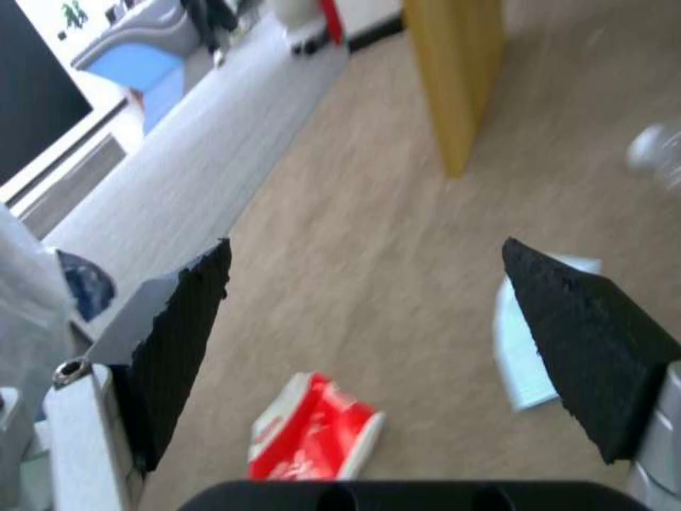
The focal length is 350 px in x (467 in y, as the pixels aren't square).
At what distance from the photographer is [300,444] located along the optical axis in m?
0.360

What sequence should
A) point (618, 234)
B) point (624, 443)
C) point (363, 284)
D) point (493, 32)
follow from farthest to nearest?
point (493, 32) → point (363, 284) → point (618, 234) → point (624, 443)

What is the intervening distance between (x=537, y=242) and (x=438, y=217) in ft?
0.474

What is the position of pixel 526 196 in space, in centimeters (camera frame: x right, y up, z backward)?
(24.6, 6.3, -46.3)

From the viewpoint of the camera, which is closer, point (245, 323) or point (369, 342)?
point (369, 342)

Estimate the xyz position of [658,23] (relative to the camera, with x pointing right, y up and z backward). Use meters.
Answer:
(0.483, 0.271, -0.528)

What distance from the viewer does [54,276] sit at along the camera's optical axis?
0.311 meters

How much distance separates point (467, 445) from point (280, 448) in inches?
7.22

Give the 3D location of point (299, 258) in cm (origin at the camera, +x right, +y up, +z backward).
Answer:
(-8.1, 0.0, -64.3)

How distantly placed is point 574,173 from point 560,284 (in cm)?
43.0

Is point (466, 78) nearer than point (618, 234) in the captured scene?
No

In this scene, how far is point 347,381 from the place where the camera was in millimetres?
428

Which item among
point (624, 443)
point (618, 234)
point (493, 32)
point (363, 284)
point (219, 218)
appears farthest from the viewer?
point (219, 218)

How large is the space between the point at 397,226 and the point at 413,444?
27.8 centimetres

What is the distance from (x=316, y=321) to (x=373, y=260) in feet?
0.368

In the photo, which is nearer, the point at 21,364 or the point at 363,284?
the point at 21,364

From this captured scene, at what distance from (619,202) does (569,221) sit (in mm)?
51

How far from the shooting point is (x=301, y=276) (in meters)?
0.608

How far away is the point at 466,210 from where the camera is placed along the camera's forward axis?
50.2 cm

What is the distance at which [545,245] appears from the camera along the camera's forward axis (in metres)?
0.405

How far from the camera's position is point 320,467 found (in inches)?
13.49

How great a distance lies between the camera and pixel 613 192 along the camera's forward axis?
1.314 ft

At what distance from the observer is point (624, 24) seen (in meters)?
0.568
